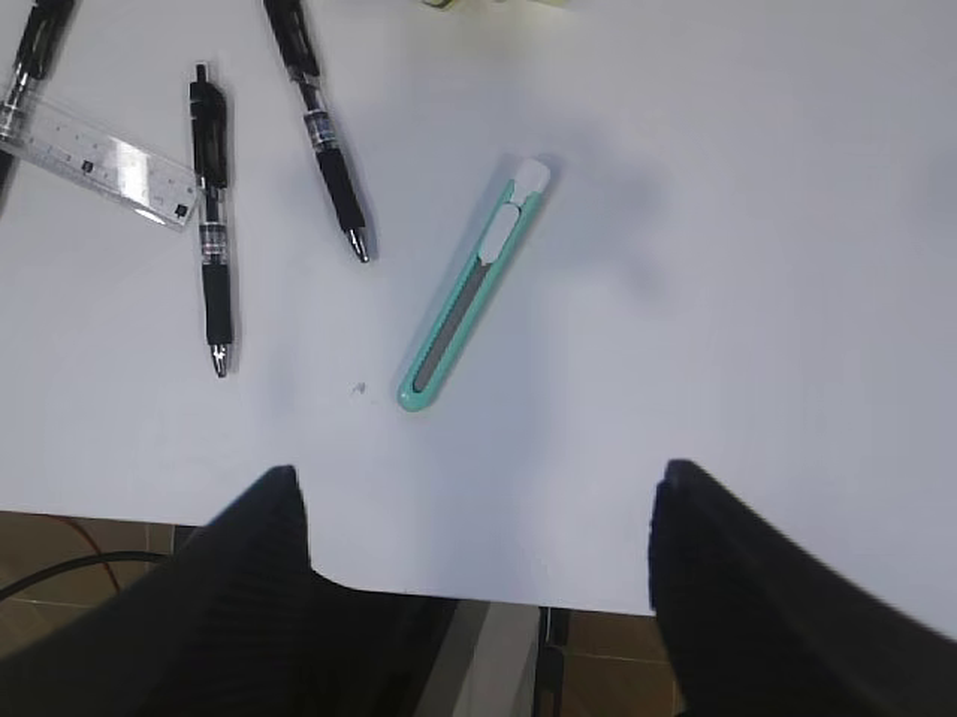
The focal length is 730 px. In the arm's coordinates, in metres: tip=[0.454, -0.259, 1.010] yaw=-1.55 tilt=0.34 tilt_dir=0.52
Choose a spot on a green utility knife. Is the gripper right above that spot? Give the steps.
Green utility knife: pixel (519, 202)
Going straight down, the gripper lands at: (543, 323)
Offset right in the picture ≈ -0.011 m
Offset up in the picture ≈ 0.055 m
Picture right, in the arm's axes = (cos(yaw), sin(yaw)) = (cos(-1.55), sin(-1.55)) = (0.021, -1.000)
Picture up, in the arm's axes = (-sin(yaw), cos(yaw)) = (1.000, 0.021)
Move = offset right · picture right + offset up · picture up = -0.011 · (0.021, -1.000) + 0.055 · (1.000, 0.021) = (0.055, 0.012) m
Goal = tip + move = (0.454, -0.259) + (0.055, 0.012) = (0.509, -0.247) m
Length of the move = √(0.055² + 0.012²) = 0.056 m
Lined up (within 0.02 m)? 0.056 ≥ 0.02, so no
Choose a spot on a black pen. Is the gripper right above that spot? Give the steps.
Black pen: pixel (41, 23)
Going straight down, the gripper lands at: (543, 323)
Offset right in the picture ≈ -0.245 m
Offset up in the picture ≈ 0.142 m
Picture right, in the arm's axes = (cos(yaw), sin(yaw)) = (cos(-1.55), sin(-1.55)) = (0.021, -1.000)
Picture up, in the arm's axes = (-sin(yaw), cos(yaw)) = (1.000, 0.021)
Move = offset right · picture right + offset up · picture up = -0.245 · (0.021, -1.000) + 0.142 · (1.000, 0.021) = (0.137, 0.248) m
Goal = tip + move = (0.454, -0.259) + (0.137, 0.248) = (0.591, -0.011) m
Length of the move = √(0.137² + 0.248²) = 0.283 m
Lined up (within 0.02 m)? 0.283 ≥ 0.02, so no
